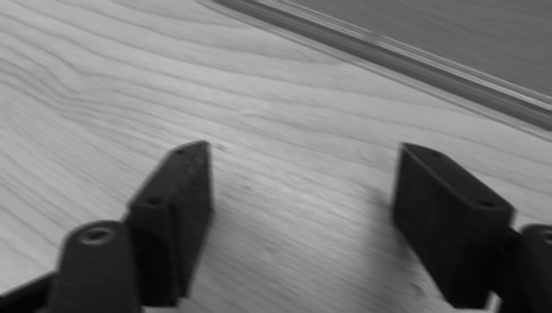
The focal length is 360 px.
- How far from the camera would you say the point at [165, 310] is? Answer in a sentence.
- The picture puts the point at [165, 310] at a depth of 93mm.
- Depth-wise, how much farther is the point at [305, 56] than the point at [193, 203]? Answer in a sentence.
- Along the viewing axis, the point at [305, 56] lies beyond the point at [193, 203] by 63mm.
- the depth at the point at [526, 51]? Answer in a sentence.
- Along the camera's viewing axis, the point at [526, 51] is 139mm out.
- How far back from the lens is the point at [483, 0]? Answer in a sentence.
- Looking through the camera, the point at [483, 0] is about 153mm away.
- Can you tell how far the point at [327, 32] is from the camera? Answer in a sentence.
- The scene depth at the point at [327, 32] is 143mm.
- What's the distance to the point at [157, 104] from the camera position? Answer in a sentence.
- The point at [157, 104] sits 126mm from the camera.
